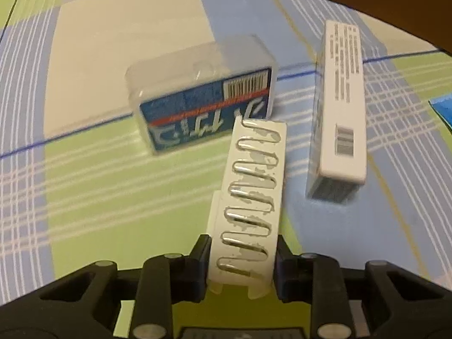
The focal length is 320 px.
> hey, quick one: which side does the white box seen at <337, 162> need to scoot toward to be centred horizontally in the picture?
Left
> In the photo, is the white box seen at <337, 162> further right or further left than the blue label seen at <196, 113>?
Right
